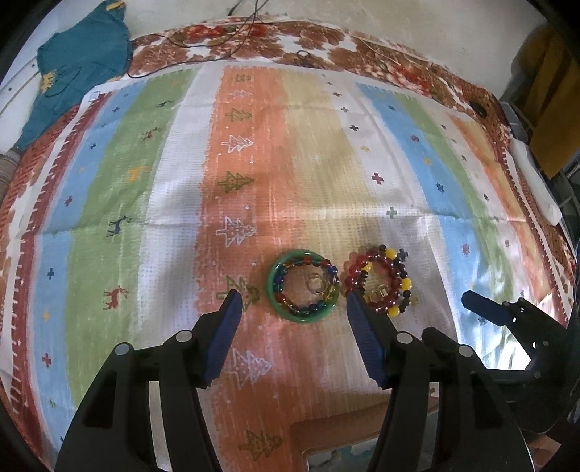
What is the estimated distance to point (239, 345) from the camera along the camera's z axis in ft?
0.594

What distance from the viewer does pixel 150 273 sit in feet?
0.620

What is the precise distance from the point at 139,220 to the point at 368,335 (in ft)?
0.813

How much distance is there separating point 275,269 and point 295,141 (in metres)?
0.189

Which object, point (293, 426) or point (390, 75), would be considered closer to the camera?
point (293, 426)

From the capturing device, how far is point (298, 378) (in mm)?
179

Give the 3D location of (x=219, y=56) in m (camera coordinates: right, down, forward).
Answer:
(-0.193, -0.471, 0.406)

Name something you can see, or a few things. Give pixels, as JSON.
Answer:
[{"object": "multicolour bead bracelet", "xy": [309, 287]}]

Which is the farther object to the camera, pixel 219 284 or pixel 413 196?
pixel 413 196

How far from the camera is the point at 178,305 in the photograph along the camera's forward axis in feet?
0.602

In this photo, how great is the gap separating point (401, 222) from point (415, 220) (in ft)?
0.088

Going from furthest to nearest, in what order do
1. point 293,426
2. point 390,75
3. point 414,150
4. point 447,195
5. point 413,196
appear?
point 390,75 → point 414,150 → point 447,195 → point 413,196 → point 293,426

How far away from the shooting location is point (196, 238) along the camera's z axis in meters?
0.216

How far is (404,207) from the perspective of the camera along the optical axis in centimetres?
27.8

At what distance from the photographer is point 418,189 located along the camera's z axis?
30.2cm

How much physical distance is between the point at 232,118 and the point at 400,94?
1.569 ft

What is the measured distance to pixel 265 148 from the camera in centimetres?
28.4

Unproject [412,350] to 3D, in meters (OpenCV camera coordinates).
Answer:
(0.045, 0.042, 0.068)
